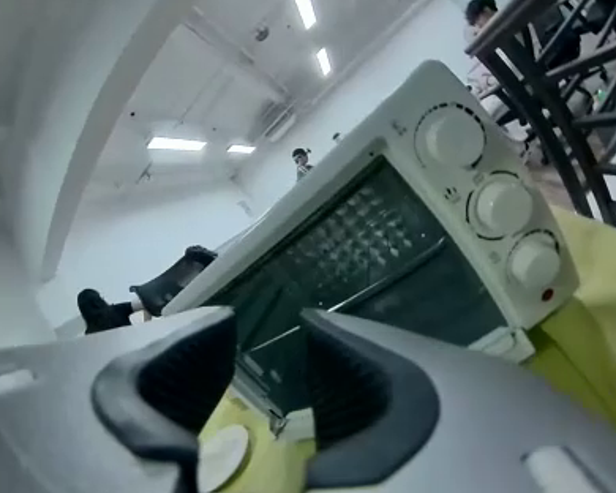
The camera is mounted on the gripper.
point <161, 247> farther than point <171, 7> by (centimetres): 260
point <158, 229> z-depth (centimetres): 337
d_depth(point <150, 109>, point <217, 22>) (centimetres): 45
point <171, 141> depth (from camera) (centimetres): 266
